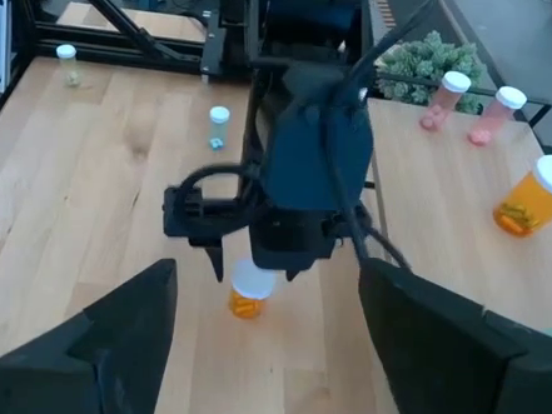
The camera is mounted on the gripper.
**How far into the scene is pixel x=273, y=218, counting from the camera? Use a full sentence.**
Relative to the camera, pixel x=273, y=218 sits at a depth of 0.303 metres.

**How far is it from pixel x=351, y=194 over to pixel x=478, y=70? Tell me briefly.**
distance from pixel x=351, y=194 to pixel x=478, y=70 is roughly 0.480 metres

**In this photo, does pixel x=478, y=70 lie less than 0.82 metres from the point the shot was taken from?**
Yes.

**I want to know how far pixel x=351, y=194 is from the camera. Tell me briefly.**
Pixel x=351, y=194 appears at a camera distance of 0.245 metres.

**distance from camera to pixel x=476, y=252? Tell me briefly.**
The depth at pixel x=476, y=252 is 0.373 metres.

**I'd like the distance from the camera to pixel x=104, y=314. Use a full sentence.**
Relative to the camera, pixel x=104, y=314 sits at a depth of 0.070 metres.

